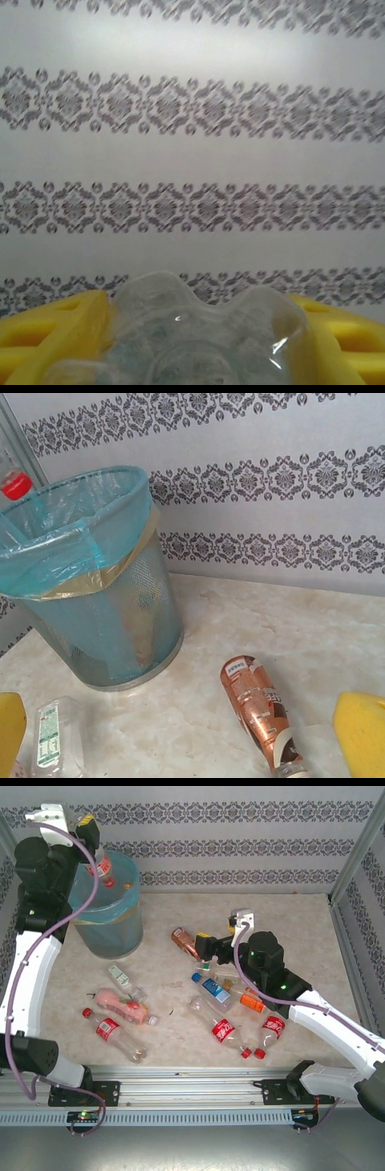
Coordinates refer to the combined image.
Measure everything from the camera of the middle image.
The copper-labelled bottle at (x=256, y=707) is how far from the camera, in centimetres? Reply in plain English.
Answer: From the lens, the copper-labelled bottle at (x=256, y=707) is about 36.7 centimetres away.
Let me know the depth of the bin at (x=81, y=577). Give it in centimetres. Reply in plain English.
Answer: The distance between the lens and the bin at (x=81, y=577) is 35.5 centimetres.
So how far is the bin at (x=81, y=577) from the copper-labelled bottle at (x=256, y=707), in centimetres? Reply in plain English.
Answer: From the bin at (x=81, y=577) to the copper-labelled bottle at (x=256, y=707) it is 25.1 centimetres.
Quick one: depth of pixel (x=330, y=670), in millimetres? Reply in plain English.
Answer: The estimated depth of pixel (x=330, y=670) from the camera is 444 millimetres.
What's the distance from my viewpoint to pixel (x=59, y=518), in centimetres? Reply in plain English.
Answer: Seen from the camera, pixel (x=59, y=518) lies at a depth of 52.2 centimetres.
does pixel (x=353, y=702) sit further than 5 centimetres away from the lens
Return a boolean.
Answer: true
